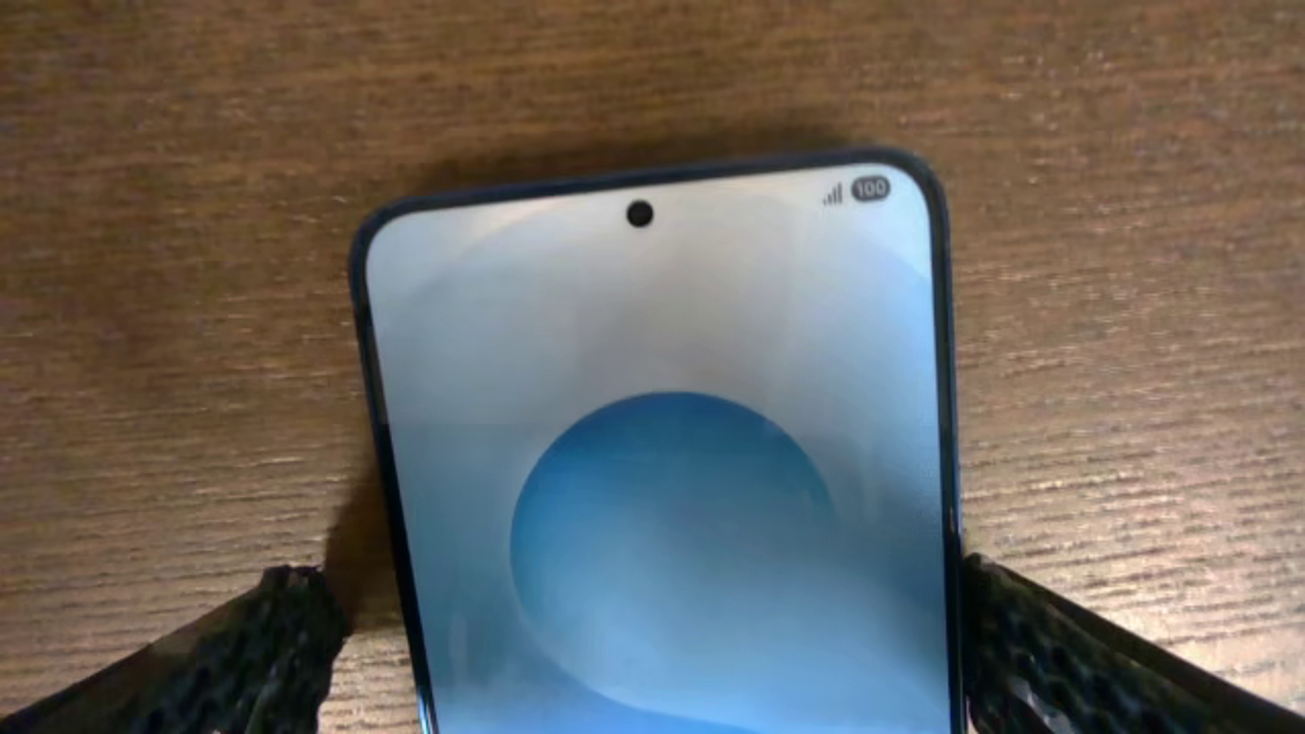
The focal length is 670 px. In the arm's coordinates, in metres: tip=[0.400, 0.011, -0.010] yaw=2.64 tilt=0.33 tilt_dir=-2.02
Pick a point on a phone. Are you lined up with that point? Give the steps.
Phone: pixel (655, 337)
Going straight down, the gripper lands at: (647, 602)
Offset right in the image ~ 0.002 m
Offset up in the image ~ 0.039 m
Image right, in the arm's axes = (cos(yaw), sin(yaw)) = (cos(2.64), sin(2.64)) = (-0.877, 0.481)
Image up, in the arm's axes = (-sin(yaw), cos(yaw)) = (-0.481, -0.877)
Move = offset right * image right + offset up * image up = 0.002 * (-0.877, 0.481) + 0.039 * (-0.481, -0.877) = (-0.021, -0.033) m
Goal = tip + move = (0.400, 0.011) + (-0.021, -0.033) = (0.379, -0.022) m
Length of the move = sqrt((-0.021)**2 + (-0.033)**2) = 0.039 m
Lined up (within 0.02 m)? 0.039 >= 0.02, so no
